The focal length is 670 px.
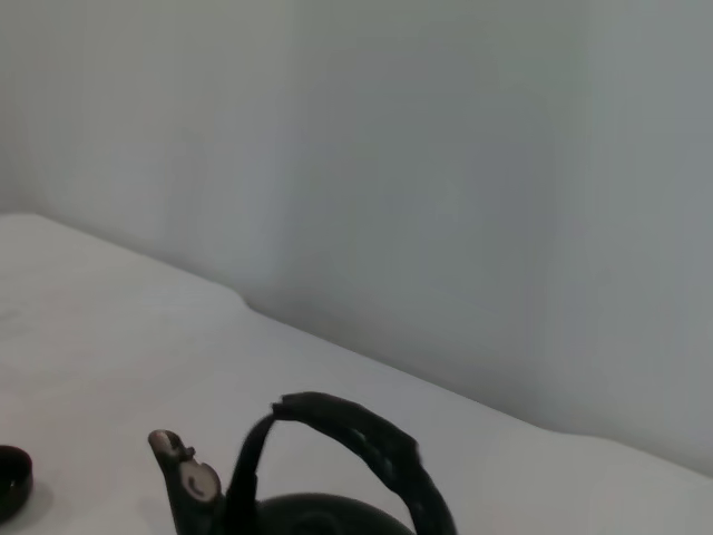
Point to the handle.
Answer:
(361, 440)

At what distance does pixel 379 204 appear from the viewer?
604 millimetres

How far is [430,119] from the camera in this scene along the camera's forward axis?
0.55 m

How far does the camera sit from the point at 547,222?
0.52 meters

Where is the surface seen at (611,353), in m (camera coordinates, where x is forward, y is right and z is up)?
(0.526, 0.191, -0.066)

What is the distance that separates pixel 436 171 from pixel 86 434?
33.4 centimetres

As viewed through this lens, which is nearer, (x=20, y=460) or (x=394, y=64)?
(x=20, y=460)

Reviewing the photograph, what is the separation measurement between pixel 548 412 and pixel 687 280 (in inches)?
6.28

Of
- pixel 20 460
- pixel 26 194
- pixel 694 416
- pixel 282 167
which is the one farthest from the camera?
pixel 26 194

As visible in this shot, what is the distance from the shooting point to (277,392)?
21.41 inches

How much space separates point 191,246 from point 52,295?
15.0 cm

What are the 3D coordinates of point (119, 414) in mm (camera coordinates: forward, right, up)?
(504, -181, -107)

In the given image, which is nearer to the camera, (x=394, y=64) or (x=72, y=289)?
(x=394, y=64)

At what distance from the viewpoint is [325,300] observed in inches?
26.32

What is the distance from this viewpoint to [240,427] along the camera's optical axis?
498 millimetres

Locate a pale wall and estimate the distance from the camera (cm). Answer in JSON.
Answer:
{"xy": [446, 168], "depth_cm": 55.8}

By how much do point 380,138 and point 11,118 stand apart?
0.56 m

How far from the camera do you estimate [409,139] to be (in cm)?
56.9

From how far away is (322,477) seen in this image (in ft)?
1.48
